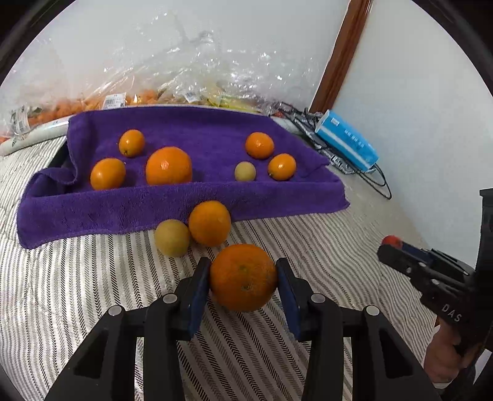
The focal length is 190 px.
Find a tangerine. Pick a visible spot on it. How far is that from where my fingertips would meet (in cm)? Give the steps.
Where the fingertips would meet: at (243, 263), depth ≈ 13.1 cm
Tangerine: at (243, 274), depth ≈ 9.8 cm
Forward = object depth − fingertip depth = 9.8 − 13.1 = -3.3 cm
Right of the fingertips ≈ 0.0 cm
Down from the fingertips ≈ -0.2 cm
Total distance = √(forward² + right² + down²) = √((-3.3)² + 0.0² + (-0.2)²) = 3.3 cm
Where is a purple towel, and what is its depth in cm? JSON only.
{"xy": [119, 213], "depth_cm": 12.0}
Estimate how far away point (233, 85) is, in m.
0.329
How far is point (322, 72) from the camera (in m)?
0.500
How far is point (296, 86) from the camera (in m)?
0.462
